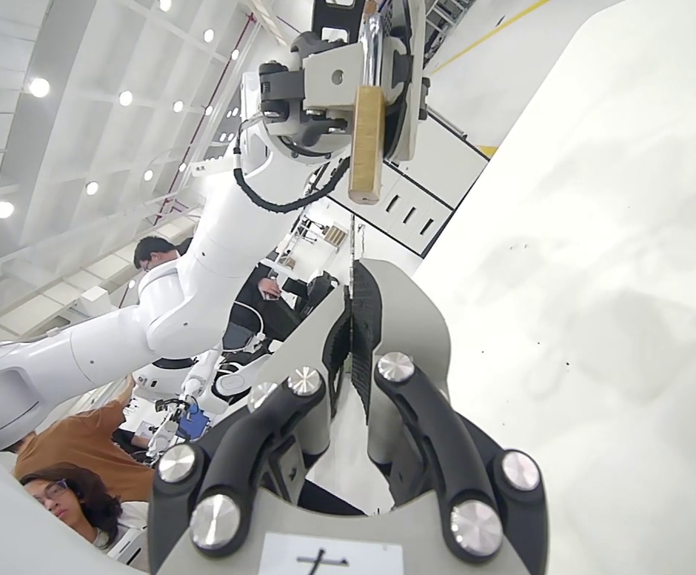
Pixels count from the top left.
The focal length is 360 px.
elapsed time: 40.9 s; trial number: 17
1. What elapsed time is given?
The elapsed time is 40.9 s.
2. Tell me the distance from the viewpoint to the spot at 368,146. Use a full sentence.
The estimated depth of the spot at 368,146 from the camera is 0.12 m.
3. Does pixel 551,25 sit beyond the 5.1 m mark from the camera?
No
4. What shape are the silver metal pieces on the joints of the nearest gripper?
They are round, like flat discs.
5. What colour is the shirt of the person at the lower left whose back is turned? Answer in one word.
Brown
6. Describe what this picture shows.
A grey and black robot gripper is in the foreground beside a white surface, with a white robot arm, a gold-coloured block near another gripper, and several people in a bright room behind.
